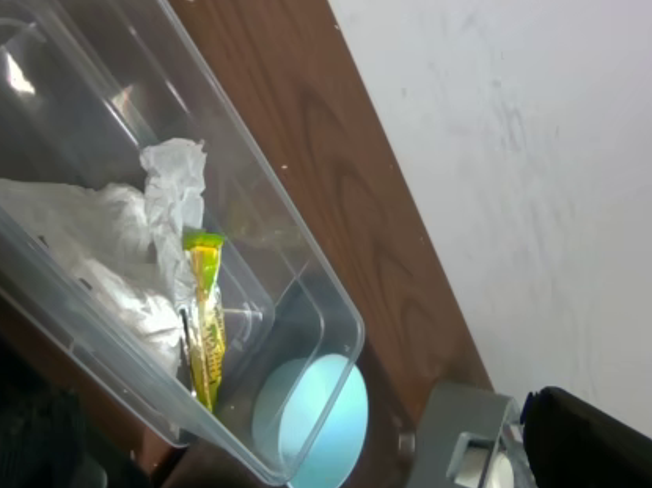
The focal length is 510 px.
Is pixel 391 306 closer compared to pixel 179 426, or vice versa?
pixel 179 426

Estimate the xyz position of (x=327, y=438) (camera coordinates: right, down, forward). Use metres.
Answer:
(0.001, 0.173, 0.456)

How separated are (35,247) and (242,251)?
202mm

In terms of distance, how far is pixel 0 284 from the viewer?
27.9cm

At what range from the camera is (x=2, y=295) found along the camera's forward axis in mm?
280

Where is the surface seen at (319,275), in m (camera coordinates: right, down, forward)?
(-0.005, 0.022, 0.358)

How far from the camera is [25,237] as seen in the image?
20.3cm

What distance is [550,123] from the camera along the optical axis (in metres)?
0.506

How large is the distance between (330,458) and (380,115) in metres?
0.370

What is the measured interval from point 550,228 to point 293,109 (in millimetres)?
326

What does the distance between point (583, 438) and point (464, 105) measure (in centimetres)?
50.1

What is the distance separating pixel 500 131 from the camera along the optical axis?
53.7cm

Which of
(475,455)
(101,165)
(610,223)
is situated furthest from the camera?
(475,455)

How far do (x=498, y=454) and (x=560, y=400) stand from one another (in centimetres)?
57.7

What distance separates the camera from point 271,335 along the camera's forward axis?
0.429m

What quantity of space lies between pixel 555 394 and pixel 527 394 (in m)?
0.801

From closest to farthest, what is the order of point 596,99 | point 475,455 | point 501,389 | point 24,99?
point 24,99 < point 596,99 < point 475,455 < point 501,389

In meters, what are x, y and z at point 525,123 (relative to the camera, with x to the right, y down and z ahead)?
(0.200, -0.122, 0.518)

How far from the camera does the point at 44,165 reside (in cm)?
30.2

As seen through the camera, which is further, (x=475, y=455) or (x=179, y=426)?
(x=475, y=455)

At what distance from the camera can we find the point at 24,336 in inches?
11.41

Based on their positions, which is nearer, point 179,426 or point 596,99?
point 179,426

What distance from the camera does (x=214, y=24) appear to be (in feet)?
1.321
